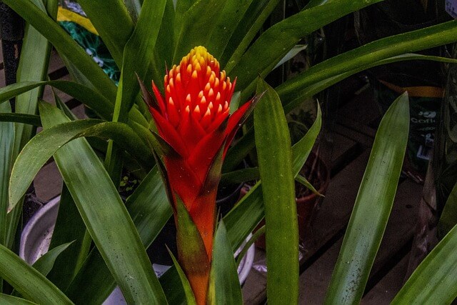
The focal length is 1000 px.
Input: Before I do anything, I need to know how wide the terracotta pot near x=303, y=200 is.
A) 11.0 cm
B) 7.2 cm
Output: A
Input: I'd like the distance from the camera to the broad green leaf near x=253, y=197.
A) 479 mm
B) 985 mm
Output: B
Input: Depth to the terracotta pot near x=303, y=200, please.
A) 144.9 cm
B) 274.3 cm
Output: A
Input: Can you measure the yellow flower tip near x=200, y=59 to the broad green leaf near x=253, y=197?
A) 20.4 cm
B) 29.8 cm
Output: A
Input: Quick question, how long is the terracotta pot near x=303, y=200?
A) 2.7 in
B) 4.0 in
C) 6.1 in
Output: C
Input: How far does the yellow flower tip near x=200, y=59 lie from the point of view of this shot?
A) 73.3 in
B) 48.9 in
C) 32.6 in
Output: C
